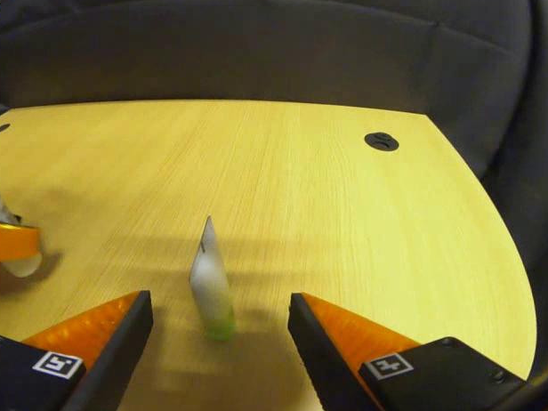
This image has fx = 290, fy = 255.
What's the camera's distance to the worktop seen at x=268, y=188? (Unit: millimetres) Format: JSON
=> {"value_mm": 328}
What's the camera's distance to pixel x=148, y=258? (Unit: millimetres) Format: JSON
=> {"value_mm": 245}
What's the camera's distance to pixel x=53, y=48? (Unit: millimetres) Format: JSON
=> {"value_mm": 359}
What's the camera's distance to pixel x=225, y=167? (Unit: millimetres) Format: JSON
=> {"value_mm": 354}
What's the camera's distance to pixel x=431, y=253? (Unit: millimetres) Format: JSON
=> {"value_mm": 259}
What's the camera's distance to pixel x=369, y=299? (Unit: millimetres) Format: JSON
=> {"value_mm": 224}
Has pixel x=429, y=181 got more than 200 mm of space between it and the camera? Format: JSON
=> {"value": true}
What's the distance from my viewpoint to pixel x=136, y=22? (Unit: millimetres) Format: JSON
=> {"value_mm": 347}
